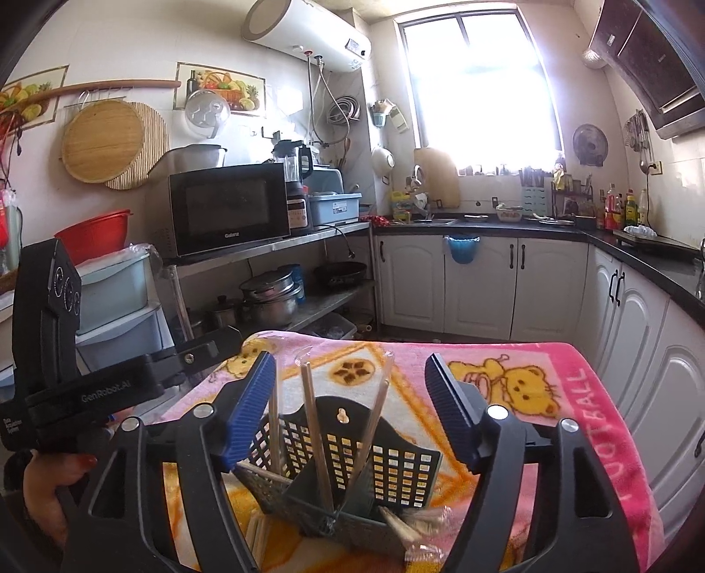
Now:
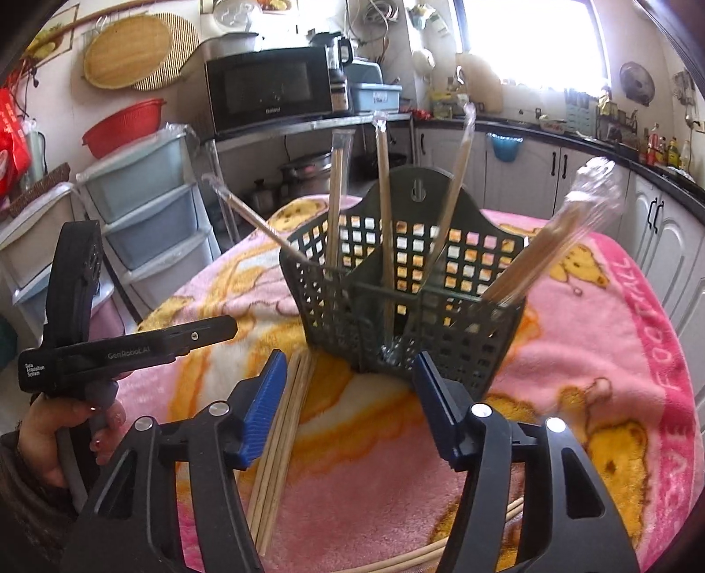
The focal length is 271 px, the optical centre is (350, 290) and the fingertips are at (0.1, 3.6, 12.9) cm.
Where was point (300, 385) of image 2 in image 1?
[258, 546]
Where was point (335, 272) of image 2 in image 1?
[278, 483]
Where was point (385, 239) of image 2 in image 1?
[316, 452]
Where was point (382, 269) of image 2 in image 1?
[317, 477]
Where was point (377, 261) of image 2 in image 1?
[312, 471]
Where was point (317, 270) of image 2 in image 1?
[263, 480]
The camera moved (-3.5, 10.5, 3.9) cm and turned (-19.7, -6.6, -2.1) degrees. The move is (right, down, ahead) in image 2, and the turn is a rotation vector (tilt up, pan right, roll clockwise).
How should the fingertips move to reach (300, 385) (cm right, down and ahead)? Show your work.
In image 1: (258, 546)
Lens distortion: too large to triangulate
Depth ≈ 22.8 cm
Right of the camera ≈ -4.4 cm
Down from the camera ≈ 8.5 cm
Offset = (right, down, depth) - fingertips = (-4.4, 8.5, 22.8) - (0.1, 3.6, 12.9) = (-4.5, 4.9, 9.9) cm
Between the fingers? no
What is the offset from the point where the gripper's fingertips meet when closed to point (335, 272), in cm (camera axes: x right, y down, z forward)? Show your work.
In image 1: (278, 483)
Lens distortion: too large to triangulate
Depth ≈ 18.6 cm
Right of the camera = (x - centre x) × depth / focal length = (335 - 350) × 18.6 / 271 = -1.0 cm
Down from the camera = (y - centre y) × depth / focal length = (272 - 290) × 18.6 / 271 = -1.2 cm
Offset = (right, down, depth) - fingertips = (-1.0, -1.2, 18.6) - (0.1, 3.6, 12.9) = (-1.1, -4.8, 5.7) cm
Between the fingers? no
